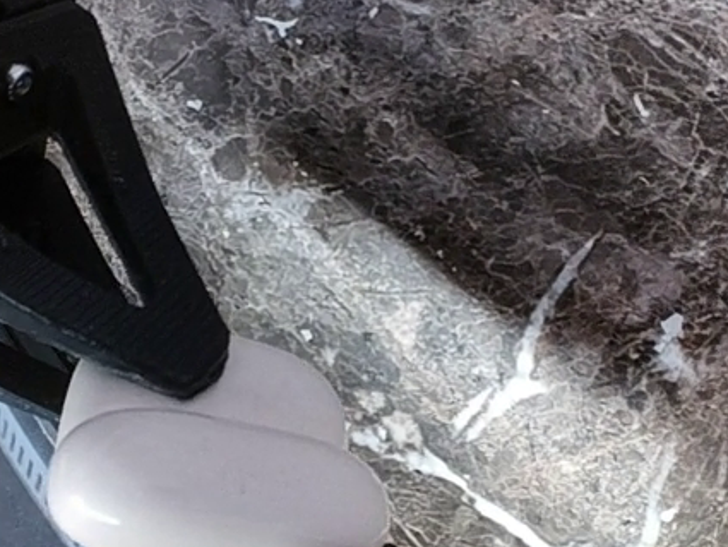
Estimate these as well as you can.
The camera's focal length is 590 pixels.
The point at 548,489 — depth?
In this image, the depth of the point at 548,489 is roughly 16.0 cm.

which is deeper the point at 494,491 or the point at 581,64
From the camera's viewpoint, the farther of the point at 494,491 and the point at 581,64 is the point at 494,491.

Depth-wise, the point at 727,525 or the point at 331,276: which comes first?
In this photo, of the point at 727,525 and the point at 331,276, the one closer to the camera is the point at 727,525.

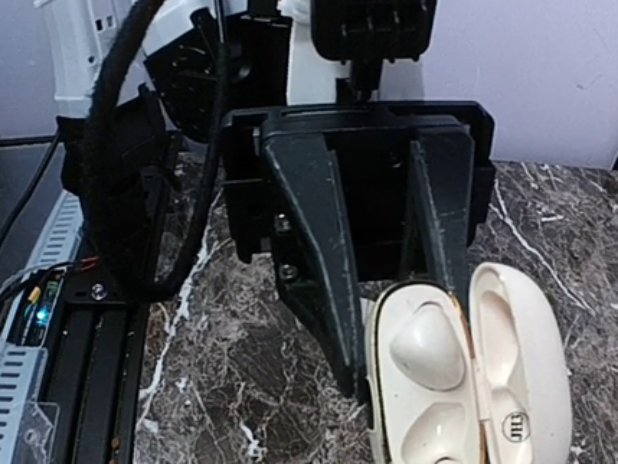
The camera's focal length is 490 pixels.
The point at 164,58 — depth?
In this image, the depth of the point at 164,58 is roughly 26.4 cm.

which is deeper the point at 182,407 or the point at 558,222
From the camera's viewpoint, the farther of the point at 182,407 and the point at 558,222 is the point at 558,222.

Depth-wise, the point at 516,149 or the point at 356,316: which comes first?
In this photo, of the point at 516,149 and the point at 356,316, the one closer to the camera is the point at 356,316.

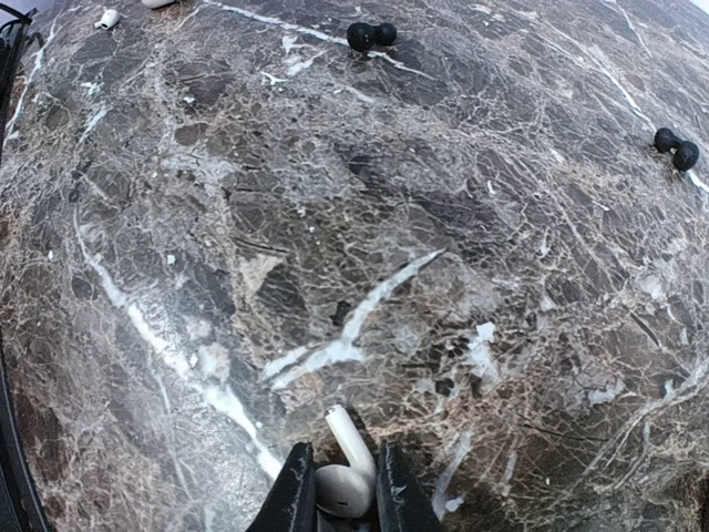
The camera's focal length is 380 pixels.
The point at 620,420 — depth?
In this image, the depth of the point at 620,420 is roughly 9.6 cm.

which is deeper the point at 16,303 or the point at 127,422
From the camera's viewpoint, the farther of the point at 16,303 and the point at 127,422 is the point at 16,303.

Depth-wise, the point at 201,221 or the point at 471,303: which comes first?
In this photo, of the point at 201,221 and the point at 471,303, the one closer to the camera is the point at 471,303.

